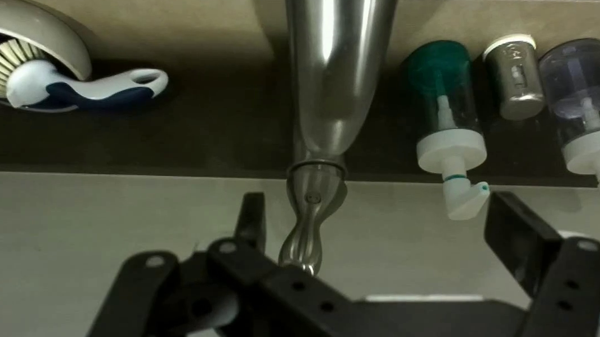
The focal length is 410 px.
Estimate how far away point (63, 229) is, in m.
0.44
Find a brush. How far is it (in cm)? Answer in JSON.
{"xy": [85, 88], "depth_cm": 39.0}
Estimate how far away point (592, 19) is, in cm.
36.6
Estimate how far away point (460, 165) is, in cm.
35.5
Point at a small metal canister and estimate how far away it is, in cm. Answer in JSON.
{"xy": [515, 76], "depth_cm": 36.9}
